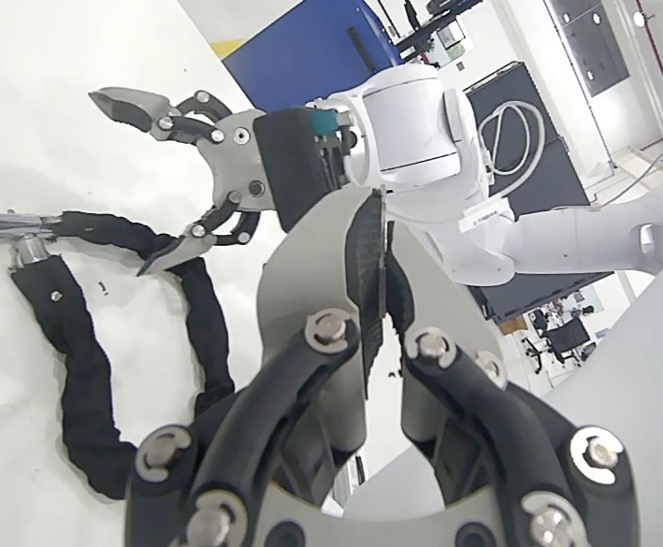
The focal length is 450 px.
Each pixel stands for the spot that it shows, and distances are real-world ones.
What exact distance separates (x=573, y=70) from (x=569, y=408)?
7194mm

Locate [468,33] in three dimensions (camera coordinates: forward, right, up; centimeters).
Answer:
(594.2, 194.4, 345.9)

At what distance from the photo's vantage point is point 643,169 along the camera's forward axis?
6076mm

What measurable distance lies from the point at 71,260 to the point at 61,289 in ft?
0.14

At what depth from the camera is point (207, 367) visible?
16.46 inches

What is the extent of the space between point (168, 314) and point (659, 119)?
789.1 centimetres

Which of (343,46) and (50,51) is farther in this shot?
(343,46)

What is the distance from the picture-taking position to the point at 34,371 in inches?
12.03

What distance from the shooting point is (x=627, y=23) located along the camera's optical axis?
558.7 centimetres

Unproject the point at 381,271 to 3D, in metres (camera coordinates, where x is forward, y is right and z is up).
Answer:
(0.118, 0.013, 0.001)

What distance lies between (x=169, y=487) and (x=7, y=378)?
0.910 feet

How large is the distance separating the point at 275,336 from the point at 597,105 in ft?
25.25

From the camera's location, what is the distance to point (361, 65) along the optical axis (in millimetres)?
1145

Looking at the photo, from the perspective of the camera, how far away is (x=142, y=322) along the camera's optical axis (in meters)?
0.39

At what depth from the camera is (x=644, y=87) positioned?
5.90m

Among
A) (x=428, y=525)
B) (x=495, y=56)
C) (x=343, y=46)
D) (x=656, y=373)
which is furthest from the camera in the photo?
(x=495, y=56)

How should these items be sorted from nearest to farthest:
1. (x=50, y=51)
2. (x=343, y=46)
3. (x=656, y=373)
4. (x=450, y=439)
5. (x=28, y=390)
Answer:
(x=450, y=439) < (x=28, y=390) < (x=656, y=373) < (x=50, y=51) < (x=343, y=46)

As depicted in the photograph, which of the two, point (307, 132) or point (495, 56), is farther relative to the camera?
point (495, 56)

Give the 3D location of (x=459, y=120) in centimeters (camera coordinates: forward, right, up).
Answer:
(36.3, 10.9, 13.1)

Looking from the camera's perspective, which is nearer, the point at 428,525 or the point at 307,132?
the point at 428,525

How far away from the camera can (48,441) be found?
0.966ft

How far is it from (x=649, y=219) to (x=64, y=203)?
2.014 ft

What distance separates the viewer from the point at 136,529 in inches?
2.73
